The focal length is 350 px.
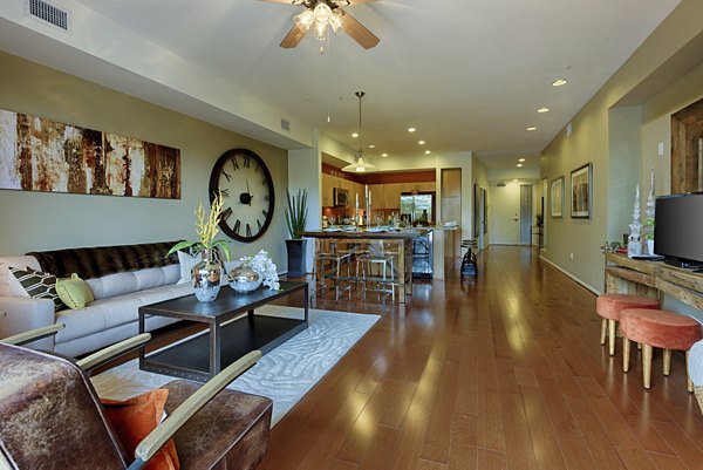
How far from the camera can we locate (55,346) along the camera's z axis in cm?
258

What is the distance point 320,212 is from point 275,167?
1.27 meters

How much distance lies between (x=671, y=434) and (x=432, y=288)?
3792mm

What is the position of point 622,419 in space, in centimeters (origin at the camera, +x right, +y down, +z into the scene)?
(153, 104, 198)

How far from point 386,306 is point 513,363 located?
2007 millimetres

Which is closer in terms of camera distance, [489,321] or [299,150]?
[489,321]

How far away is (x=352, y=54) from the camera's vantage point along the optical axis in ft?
12.5

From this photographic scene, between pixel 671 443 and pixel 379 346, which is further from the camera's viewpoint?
pixel 379 346

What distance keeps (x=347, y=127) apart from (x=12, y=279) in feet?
17.7

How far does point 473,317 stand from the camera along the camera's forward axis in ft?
13.1

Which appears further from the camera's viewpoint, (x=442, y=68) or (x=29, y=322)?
(x=442, y=68)

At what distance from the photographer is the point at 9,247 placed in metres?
3.15

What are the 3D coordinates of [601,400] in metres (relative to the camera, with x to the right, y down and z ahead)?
(1.55, 1.02, 2.18)

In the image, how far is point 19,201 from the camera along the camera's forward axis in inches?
125

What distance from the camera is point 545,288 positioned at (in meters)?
5.48

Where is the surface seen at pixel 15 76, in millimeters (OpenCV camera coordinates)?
(-2986, -1407, 3131)

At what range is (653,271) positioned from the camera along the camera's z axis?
2.68m

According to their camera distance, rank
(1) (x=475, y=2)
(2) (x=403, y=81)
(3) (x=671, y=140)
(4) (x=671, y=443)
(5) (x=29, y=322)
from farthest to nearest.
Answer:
(2) (x=403, y=81)
(3) (x=671, y=140)
(1) (x=475, y=2)
(5) (x=29, y=322)
(4) (x=671, y=443)

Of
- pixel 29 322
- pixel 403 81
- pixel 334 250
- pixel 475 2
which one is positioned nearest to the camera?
pixel 29 322

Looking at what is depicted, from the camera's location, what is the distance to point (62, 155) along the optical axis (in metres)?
3.48

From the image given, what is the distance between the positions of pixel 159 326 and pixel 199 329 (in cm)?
37

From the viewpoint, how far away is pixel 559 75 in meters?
4.39

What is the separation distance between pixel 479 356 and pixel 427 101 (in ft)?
12.7
